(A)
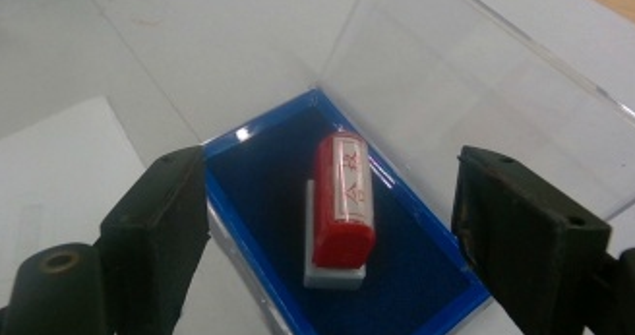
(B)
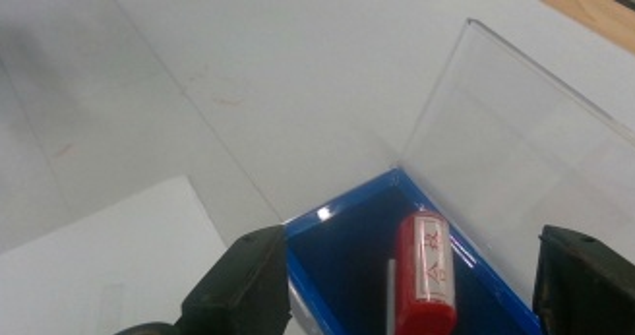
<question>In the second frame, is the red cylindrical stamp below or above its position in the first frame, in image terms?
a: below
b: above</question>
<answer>a</answer>
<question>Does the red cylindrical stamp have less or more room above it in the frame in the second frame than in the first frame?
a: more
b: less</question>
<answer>a</answer>
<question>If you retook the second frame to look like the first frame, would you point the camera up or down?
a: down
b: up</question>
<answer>a</answer>
